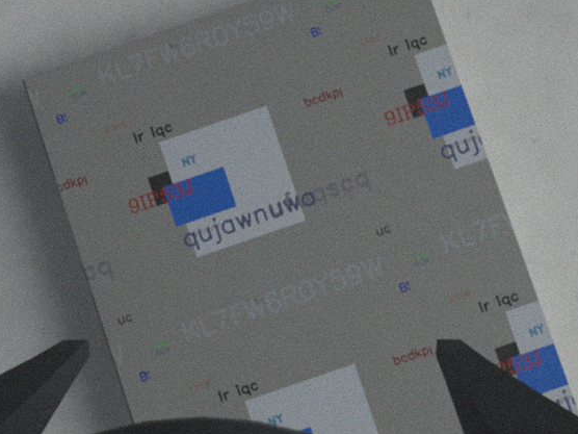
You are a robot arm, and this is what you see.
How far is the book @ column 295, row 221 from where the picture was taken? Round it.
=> 23cm
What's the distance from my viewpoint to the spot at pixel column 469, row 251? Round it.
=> 22cm
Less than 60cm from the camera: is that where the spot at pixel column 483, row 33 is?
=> Yes
